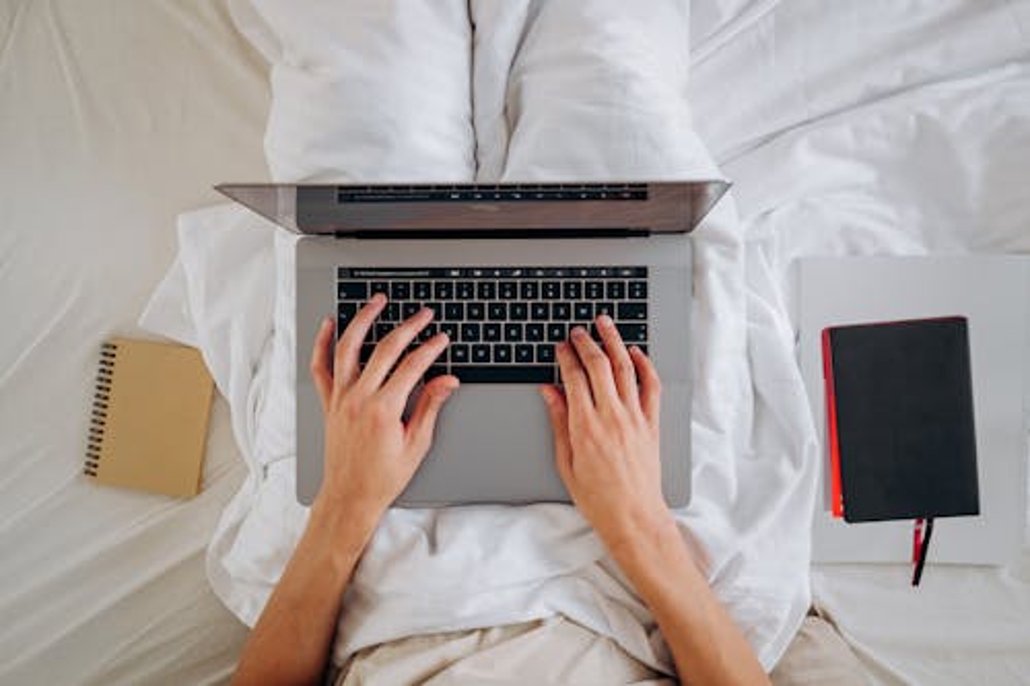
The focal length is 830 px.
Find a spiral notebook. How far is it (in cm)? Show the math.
Location: (149, 417)
Endpoints: (147, 489), (153, 343)
Size in pixels = √((153 - 147)² + (489 - 343)²) = 146 px
True size ≈ 15.7 cm
Depth = focal length · true size / size in pixels = 830 · 15.7 / 146 = 89.3 cm
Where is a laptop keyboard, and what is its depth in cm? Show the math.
Location: (501, 312)
Endpoints: (340, 312), (645, 312)
Size in pixels = 645 - 340 = 305 px
True size ≈ 26.9 cm
Depth = focal length · true size / size in pixels = 830 · 26.9 / 305 = 73.2 cm
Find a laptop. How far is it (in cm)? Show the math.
Location: (497, 310)
Endpoints: (299, 289), (687, 326)
Size in pixels = √((687 - 299)² + (326 - 289)²) = 390 px
True size ≈ 34.3 cm
Depth = focal length · true size / size in pixels = 830 · 34.3 / 390 = 73.0 cm
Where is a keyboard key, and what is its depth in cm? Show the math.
Location: (503, 373)
Endpoints: (452, 373), (553, 375)
Size in pixels = √((553 - 452)² + (375 - 373)²) = 101 px
True size ≈ 8.9 cm
Depth = focal length · true size / size in pixels = 830 · 8.9 / 101 = 73.1 cm
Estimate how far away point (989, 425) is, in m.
0.813
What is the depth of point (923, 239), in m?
0.832
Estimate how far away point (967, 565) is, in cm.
83.0
